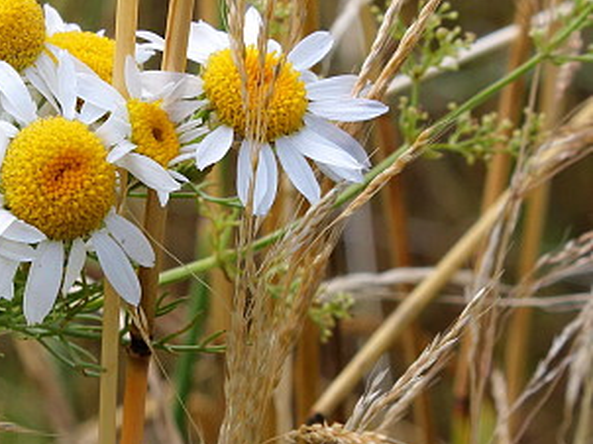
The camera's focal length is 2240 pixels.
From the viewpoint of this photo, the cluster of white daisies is 26.3 centimetres away.
